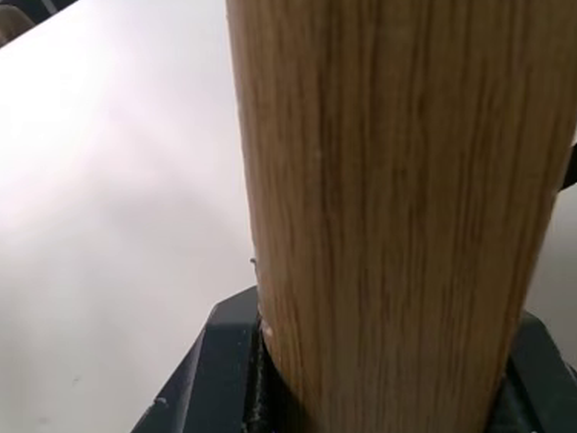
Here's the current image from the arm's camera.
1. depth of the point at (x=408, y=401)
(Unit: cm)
~6.7 cm
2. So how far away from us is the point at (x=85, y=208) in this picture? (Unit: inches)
~11.6 in
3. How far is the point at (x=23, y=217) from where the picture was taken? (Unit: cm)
~31.7 cm
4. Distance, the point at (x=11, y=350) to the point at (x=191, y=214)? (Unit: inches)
~3.5 in
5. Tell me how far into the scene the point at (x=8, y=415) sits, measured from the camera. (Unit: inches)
~8.2 in
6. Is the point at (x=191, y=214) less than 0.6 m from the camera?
yes
